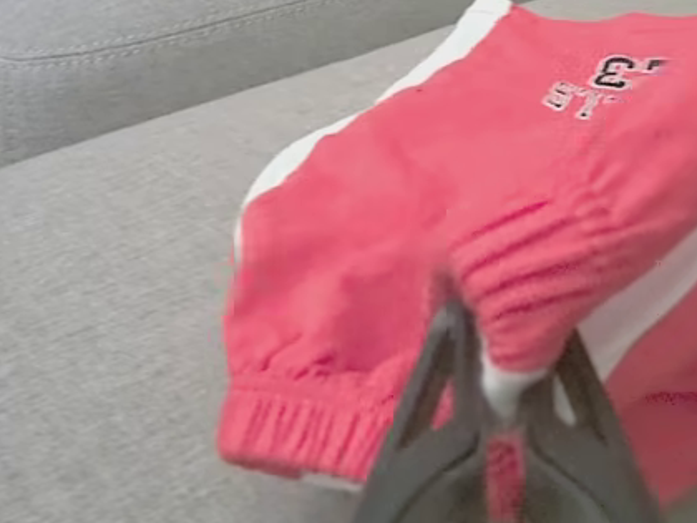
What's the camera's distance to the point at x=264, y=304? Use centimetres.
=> 20.0
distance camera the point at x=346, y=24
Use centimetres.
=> 52.0
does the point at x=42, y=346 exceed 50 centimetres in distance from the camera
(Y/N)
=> N.
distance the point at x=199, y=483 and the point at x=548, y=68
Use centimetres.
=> 21.2
